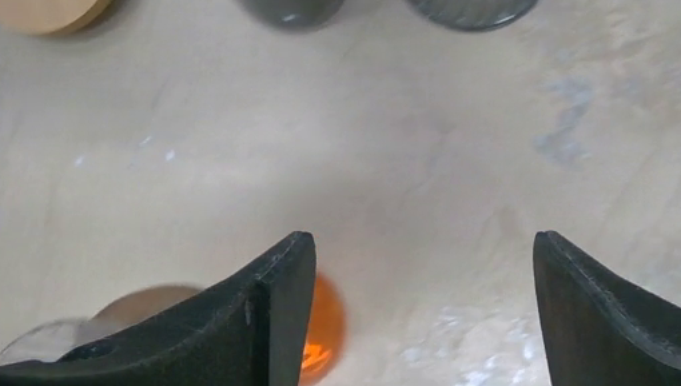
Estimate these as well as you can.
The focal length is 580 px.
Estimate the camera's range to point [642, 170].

346 millimetres

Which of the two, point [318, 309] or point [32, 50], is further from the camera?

point [32, 50]

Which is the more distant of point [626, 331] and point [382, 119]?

point [382, 119]

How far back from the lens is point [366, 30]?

395 millimetres

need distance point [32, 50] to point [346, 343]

317 millimetres

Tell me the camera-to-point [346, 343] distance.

400 millimetres

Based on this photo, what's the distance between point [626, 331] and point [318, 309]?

322 millimetres

